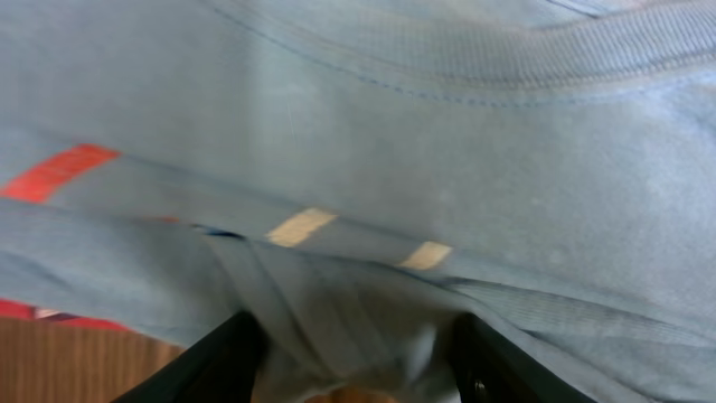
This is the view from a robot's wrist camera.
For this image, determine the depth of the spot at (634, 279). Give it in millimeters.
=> 93mm
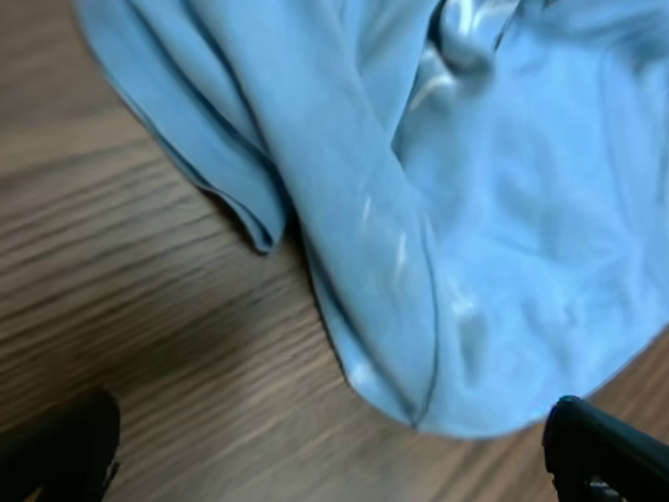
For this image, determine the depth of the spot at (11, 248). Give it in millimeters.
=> 127mm
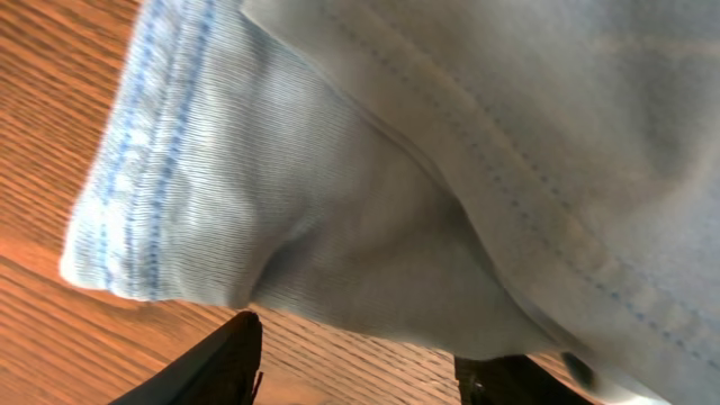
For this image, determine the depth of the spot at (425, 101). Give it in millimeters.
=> 73mm
